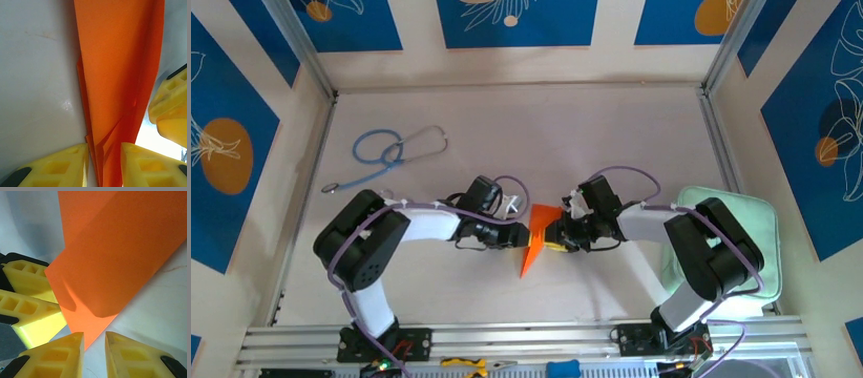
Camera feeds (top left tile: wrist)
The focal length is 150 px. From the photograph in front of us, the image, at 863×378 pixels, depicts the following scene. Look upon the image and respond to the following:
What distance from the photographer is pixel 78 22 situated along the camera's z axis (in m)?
0.076

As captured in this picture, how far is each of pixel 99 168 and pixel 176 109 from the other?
6.3 cm

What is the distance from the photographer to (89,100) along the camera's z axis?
0.089m

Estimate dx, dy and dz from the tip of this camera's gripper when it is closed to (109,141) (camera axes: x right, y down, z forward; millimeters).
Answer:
(4, -1, 12)

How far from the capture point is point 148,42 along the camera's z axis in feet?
0.396

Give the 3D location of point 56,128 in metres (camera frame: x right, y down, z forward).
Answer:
(-0.019, 0.018, 0.080)

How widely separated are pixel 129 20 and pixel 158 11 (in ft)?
0.118

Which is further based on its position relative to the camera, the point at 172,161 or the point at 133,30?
the point at 133,30

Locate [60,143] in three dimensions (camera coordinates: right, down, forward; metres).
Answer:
(-0.018, 0.027, 0.083)

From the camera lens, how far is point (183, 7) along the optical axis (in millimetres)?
159

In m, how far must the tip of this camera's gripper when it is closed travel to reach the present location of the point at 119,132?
0.023

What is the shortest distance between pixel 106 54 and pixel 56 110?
44 millimetres

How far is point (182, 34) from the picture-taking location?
171mm

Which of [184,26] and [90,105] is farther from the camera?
[184,26]

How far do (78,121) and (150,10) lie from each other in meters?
0.097

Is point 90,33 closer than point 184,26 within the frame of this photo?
Yes

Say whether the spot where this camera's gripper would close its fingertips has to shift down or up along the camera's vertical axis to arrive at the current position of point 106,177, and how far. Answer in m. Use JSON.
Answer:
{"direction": "down", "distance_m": 0.025}

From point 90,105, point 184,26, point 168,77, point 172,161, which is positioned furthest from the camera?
point 184,26

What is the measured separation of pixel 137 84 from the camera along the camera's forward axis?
4.74 inches

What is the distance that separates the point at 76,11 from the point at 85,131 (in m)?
0.066

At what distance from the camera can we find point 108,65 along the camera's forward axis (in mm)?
94

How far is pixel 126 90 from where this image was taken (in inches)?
4.36

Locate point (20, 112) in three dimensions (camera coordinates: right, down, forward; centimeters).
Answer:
(-3.1, 0.8, 6.6)

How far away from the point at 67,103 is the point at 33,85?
2.0cm

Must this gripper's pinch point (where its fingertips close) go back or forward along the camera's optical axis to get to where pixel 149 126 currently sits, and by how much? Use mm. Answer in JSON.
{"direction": "forward", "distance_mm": 59}

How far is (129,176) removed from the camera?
0.215 ft

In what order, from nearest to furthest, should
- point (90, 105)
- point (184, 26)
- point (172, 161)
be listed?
point (172, 161) → point (90, 105) → point (184, 26)
